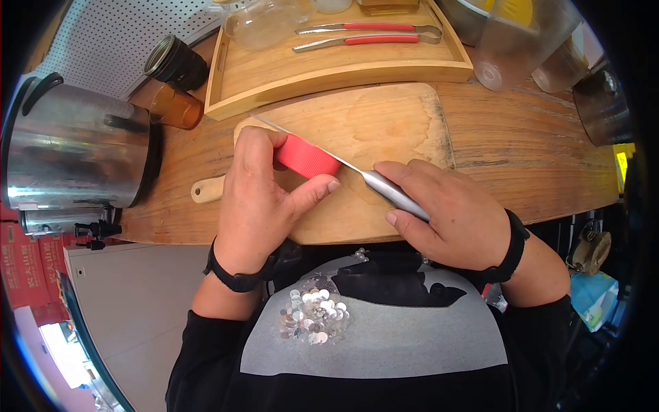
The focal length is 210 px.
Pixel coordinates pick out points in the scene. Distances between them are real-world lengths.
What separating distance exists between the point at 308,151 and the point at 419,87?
16.4 cm

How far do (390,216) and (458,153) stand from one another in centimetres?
13.4

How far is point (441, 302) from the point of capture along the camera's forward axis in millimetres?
152

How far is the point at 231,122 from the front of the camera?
29.1cm

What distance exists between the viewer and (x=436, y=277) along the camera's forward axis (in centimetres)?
18.7

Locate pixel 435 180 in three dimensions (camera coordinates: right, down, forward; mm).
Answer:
(92, -20, 146)

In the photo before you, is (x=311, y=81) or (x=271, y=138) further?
(x=311, y=81)

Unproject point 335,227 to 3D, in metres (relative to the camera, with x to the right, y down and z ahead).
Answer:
(0.020, 0.024, 0.237)

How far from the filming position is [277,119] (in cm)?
25.4

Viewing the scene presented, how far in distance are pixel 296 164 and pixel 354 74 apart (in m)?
0.139

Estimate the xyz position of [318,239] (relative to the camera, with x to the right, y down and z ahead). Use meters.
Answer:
(0.001, 0.038, 0.243)

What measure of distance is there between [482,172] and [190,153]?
0.446 metres

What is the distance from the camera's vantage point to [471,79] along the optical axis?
0.198 meters

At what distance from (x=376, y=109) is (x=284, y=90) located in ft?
0.394

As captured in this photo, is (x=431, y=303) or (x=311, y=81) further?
(x=311, y=81)

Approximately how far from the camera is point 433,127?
0.205 m

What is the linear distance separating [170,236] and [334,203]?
323 millimetres

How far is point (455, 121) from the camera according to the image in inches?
8.29

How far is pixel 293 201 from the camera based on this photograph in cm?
18.0

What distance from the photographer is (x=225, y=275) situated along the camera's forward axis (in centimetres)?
19.0
